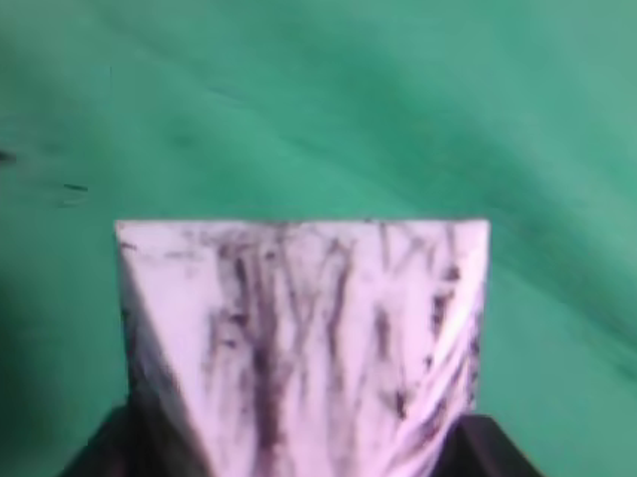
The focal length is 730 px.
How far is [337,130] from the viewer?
26.9 centimetres

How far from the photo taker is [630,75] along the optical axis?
0.888 feet

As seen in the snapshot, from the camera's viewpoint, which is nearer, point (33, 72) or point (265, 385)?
point (265, 385)

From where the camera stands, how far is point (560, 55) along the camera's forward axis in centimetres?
27.0

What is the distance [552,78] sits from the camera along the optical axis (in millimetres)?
270

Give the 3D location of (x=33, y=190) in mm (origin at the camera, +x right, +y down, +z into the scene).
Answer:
(-104, -17, 267)

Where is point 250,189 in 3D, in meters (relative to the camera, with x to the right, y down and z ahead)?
(-0.025, -0.018, 0.269)

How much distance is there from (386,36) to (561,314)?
12.1cm

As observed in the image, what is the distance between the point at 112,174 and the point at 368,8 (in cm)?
11.1

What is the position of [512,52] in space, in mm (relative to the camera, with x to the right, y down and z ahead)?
(71, -68, 270)

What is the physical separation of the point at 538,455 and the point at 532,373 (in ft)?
0.100

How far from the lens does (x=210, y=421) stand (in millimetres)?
90

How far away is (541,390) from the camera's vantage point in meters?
0.273

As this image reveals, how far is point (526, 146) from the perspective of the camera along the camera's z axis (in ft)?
0.888

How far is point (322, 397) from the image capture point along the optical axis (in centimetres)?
9.2

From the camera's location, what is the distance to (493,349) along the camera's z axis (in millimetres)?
272

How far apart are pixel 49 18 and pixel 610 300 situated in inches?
9.03

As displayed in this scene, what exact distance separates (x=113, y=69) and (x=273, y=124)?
0.200 ft

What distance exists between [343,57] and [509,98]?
6.3 cm

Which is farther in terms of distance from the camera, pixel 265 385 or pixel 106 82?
pixel 106 82
